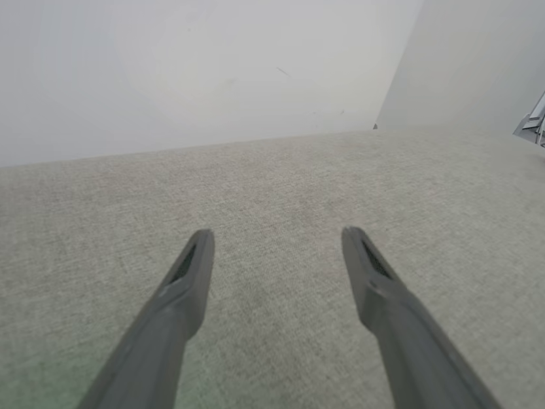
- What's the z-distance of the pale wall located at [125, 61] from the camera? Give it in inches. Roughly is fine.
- 13 in.
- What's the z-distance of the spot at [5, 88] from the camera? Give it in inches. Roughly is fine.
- 11 in.
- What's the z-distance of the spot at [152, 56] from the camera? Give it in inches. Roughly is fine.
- 13 in.
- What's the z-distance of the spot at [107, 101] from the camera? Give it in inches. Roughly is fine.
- 13 in.
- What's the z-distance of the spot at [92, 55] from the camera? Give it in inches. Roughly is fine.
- 12 in.
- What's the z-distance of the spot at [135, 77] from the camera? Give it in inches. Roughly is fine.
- 13 in.
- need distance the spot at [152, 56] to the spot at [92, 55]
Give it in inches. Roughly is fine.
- 2 in.
